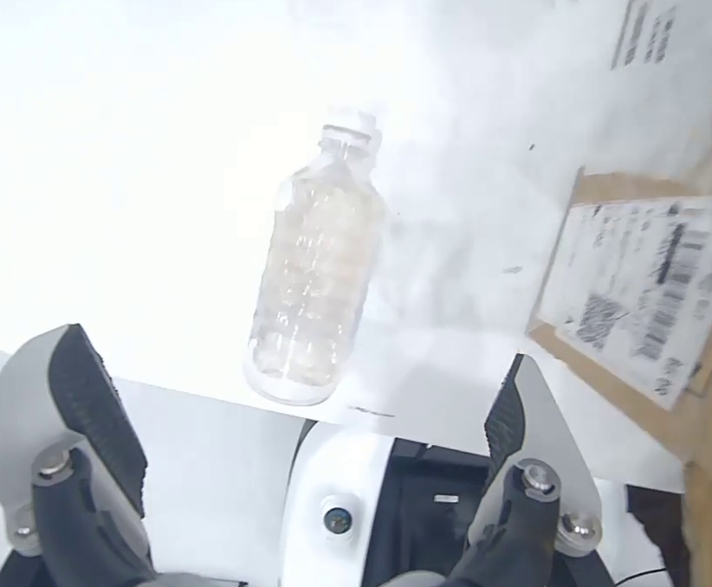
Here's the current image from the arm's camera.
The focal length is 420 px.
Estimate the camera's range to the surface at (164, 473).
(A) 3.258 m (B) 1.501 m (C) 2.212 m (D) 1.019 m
(D)
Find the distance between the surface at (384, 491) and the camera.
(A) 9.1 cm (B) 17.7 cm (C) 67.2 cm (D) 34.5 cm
(C)
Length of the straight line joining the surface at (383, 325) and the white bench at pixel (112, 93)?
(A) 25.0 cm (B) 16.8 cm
(A)
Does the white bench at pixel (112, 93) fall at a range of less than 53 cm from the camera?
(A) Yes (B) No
(A)
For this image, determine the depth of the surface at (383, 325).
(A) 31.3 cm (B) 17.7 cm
(A)
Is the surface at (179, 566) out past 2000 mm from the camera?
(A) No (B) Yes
(A)
